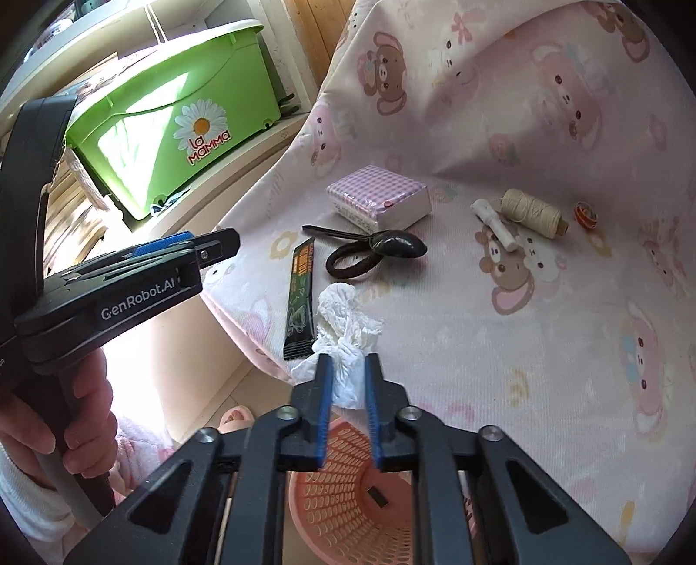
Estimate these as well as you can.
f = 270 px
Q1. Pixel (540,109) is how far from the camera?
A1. In this image, the depth of pixel (540,109) is roughly 121 millimeters.

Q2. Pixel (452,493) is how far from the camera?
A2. In this image, the depth of pixel (452,493) is roughly 46 millimeters.

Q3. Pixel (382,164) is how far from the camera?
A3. In this image, the depth of pixel (382,164) is roughly 247 millimeters.

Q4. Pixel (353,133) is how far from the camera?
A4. In this image, the depth of pixel (353,133) is roughly 247 millimeters.

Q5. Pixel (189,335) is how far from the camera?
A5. In this image, the depth of pixel (189,335) is roughly 475 millimeters.

